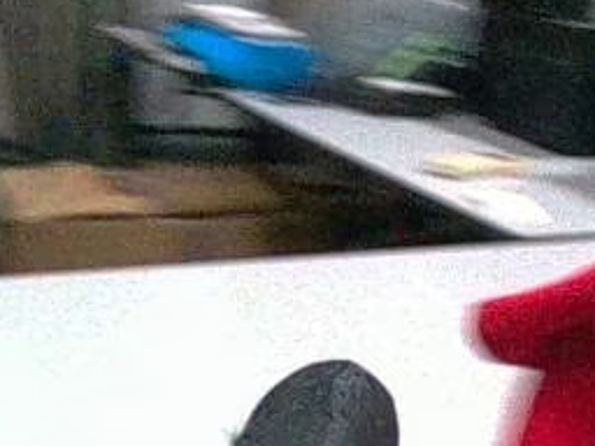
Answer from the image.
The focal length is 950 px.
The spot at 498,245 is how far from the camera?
0.890 meters from the camera.

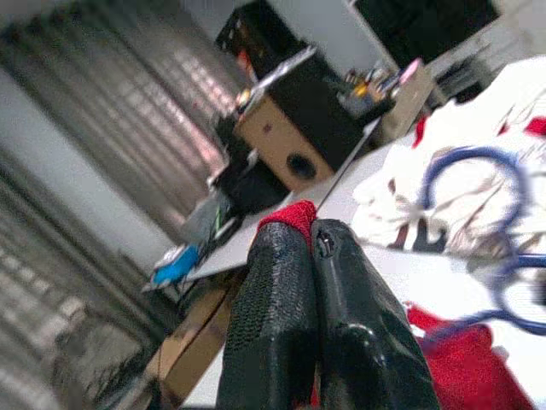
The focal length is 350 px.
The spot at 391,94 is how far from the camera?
1.307 meters from the camera.

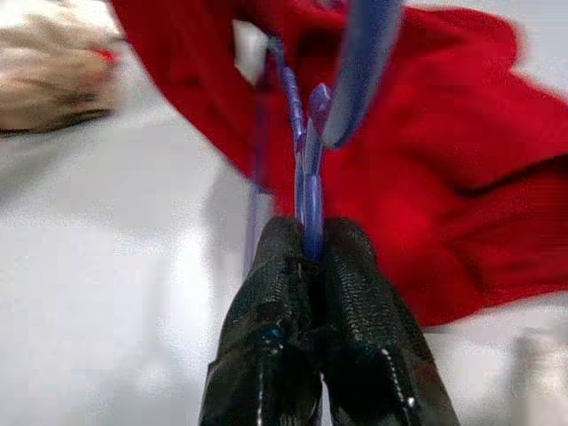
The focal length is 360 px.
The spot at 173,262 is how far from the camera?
0.216 meters from the camera.

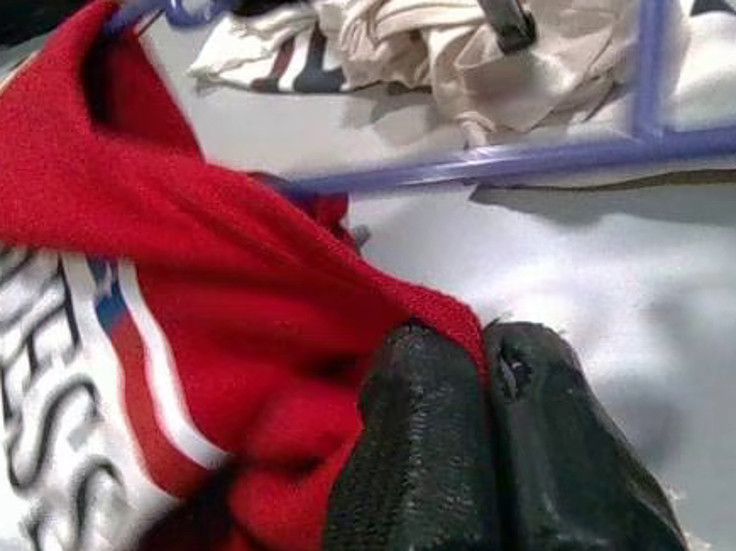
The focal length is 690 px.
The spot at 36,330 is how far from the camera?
0.190 meters from the camera.

